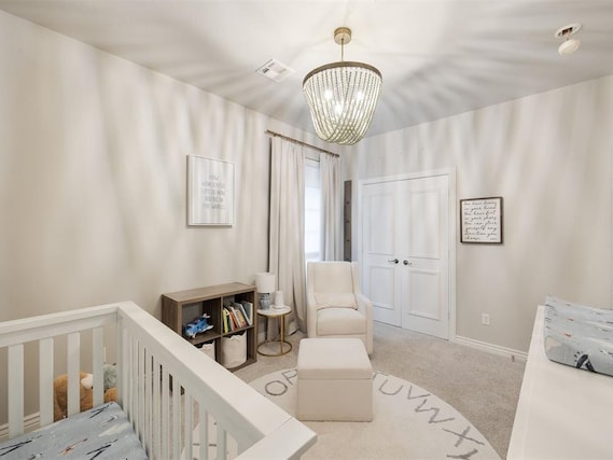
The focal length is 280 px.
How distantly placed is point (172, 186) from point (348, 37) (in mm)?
1749

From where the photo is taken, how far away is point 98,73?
204 cm

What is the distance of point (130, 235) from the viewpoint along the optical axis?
2.19m

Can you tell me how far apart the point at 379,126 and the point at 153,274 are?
2.88 metres

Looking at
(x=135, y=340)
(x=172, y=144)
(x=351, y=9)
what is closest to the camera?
(x=135, y=340)

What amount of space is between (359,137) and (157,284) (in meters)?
1.93

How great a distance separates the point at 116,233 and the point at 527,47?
317cm

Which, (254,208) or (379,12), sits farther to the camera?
(254,208)

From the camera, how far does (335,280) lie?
3.16 metres

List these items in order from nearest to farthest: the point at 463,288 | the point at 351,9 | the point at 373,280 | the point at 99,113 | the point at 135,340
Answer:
1. the point at 135,340
2. the point at 351,9
3. the point at 99,113
4. the point at 463,288
5. the point at 373,280

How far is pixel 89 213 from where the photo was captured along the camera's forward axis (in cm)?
200

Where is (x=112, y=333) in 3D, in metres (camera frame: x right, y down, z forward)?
(-1.38, 0.74, 2.08)

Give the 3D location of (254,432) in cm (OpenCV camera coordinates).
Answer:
(-10, 40, 57)

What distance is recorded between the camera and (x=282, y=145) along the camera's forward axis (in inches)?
127

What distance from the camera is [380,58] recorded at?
205cm

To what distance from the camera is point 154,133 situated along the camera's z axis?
2.32 meters

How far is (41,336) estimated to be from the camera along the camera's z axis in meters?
1.27

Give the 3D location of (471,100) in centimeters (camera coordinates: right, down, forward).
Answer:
(160, -125, 269)

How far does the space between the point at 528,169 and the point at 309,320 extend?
2.48 metres

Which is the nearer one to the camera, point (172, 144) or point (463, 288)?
point (172, 144)

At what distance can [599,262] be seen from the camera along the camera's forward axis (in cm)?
227

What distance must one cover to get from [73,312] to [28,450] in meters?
0.50

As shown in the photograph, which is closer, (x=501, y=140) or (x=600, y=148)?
(x=600, y=148)
